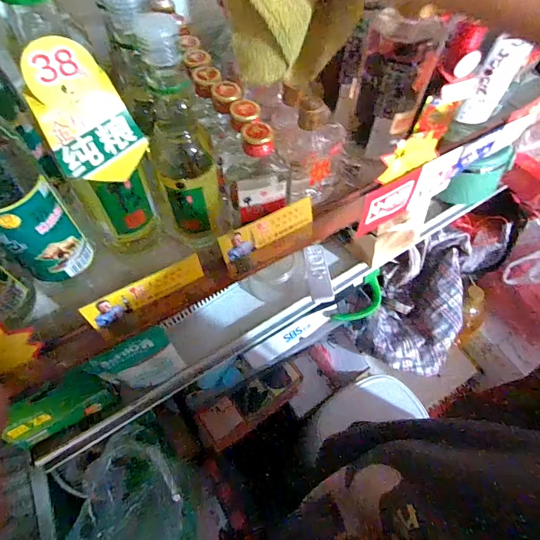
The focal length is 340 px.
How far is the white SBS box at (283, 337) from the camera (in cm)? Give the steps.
Opposite edges: (247, 362), (336, 308)
Actual size ≈ 23.3 cm
Apparent size = √((336 - 247)² + (362 - 308)²) = 104 px
Depth = focal length × actual size / apparent size = 340 × 23.3 / 104 = 76.2 cm
